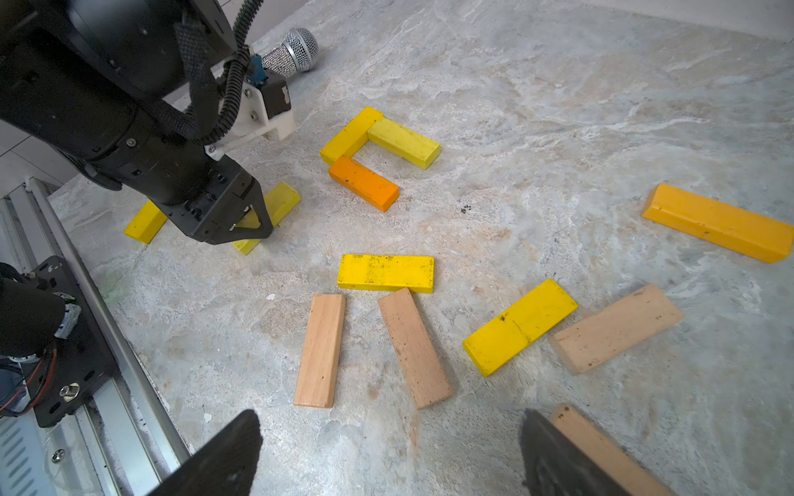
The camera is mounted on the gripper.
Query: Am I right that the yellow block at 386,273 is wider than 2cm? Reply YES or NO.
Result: YES
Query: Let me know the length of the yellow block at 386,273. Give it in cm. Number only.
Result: 9.1
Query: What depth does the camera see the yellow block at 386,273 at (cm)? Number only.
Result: 26.2
